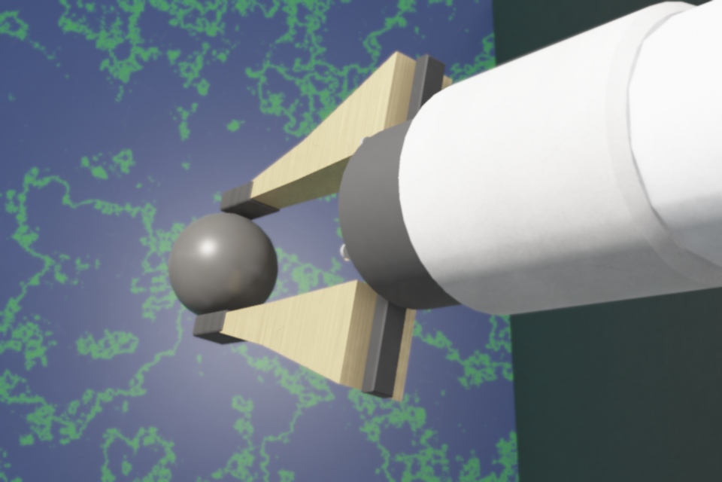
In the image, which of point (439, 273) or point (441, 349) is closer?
point (439, 273)

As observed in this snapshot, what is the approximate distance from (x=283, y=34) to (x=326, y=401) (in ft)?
1.775

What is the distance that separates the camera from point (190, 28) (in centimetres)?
159.7

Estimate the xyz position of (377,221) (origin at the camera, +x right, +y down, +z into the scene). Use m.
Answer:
(0.005, -0.005, 0.296)

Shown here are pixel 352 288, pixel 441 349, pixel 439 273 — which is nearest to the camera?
pixel 439 273

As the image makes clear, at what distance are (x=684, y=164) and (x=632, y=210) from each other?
1.5 cm

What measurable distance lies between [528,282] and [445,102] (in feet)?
0.173

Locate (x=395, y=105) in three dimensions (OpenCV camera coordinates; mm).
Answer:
(11, -43, 339)

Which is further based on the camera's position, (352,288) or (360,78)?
(360,78)

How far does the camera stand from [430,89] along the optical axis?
0.341 metres

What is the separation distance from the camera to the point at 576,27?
99.4cm

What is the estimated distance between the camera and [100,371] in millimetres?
1495

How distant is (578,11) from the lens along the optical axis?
0.982m

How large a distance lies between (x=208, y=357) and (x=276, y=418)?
0.127m

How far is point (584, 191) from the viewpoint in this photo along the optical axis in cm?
23.2

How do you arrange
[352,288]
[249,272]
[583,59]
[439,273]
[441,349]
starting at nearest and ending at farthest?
[583,59], [439,273], [352,288], [249,272], [441,349]

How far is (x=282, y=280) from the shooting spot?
1520 millimetres

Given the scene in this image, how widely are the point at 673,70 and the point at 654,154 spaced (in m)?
0.017

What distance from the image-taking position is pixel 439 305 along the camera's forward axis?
0.312m

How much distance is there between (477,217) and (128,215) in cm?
133.1

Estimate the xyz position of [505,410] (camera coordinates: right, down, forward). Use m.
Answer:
(0.198, 0.232, 1.481)

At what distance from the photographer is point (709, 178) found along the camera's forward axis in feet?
0.700
